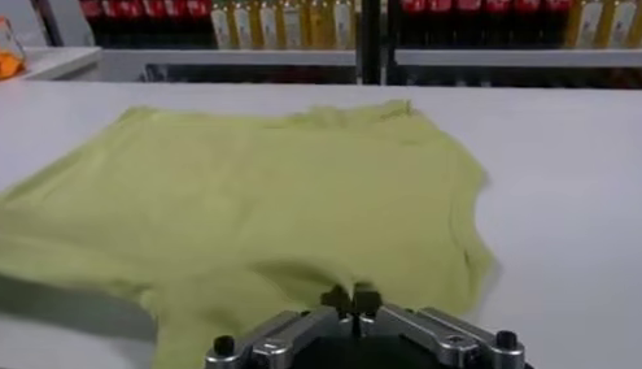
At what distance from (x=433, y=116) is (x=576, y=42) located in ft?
2.353

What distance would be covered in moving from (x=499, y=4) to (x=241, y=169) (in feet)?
2.933

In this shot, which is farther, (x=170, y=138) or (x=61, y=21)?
(x=61, y=21)

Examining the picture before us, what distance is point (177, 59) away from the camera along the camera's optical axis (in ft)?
4.327

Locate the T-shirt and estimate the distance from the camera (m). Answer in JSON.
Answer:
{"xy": [273, 194], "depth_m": 0.447}

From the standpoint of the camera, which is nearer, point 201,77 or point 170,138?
point 170,138

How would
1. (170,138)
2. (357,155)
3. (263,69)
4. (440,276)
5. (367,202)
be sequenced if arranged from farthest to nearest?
1. (263,69)
2. (170,138)
3. (357,155)
4. (367,202)
5. (440,276)

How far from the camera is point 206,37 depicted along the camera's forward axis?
1.296 meters

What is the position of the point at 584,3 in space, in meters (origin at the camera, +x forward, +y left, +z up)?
(1.010, -0.638, 0.438)

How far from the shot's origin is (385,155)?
502 millimetres

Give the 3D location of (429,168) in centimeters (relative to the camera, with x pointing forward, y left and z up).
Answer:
(47.1, -12.2, 1.8)

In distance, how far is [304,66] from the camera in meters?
1.378

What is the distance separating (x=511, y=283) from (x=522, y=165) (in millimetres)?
198

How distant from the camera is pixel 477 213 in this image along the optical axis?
40.0 centimetres

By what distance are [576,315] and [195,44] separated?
127.4cm

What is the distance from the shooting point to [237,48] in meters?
1.284

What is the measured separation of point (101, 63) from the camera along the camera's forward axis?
1.147m

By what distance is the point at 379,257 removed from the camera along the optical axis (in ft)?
1.133
